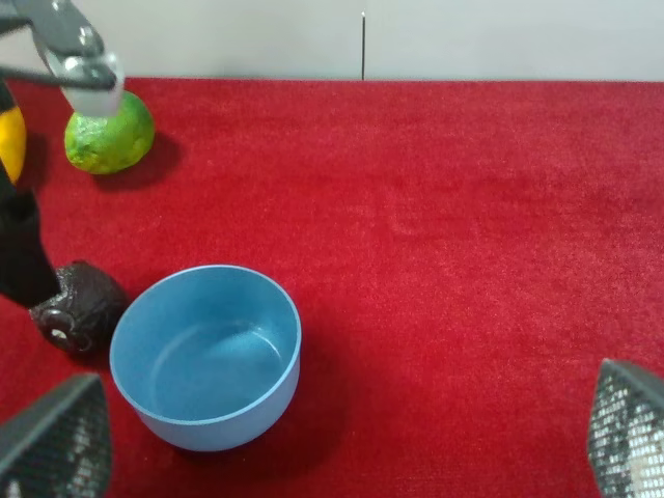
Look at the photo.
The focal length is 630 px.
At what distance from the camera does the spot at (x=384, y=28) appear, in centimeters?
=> roughly 63.6 centimeters
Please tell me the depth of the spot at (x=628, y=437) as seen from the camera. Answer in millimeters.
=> roughly 109 millimeters
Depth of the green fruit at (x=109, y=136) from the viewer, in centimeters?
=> roughly 53.6 centimeters
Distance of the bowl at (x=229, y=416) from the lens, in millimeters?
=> roughly 346 millimeters
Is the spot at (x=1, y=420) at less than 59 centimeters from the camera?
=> yes
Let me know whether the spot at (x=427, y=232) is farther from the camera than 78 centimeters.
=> no
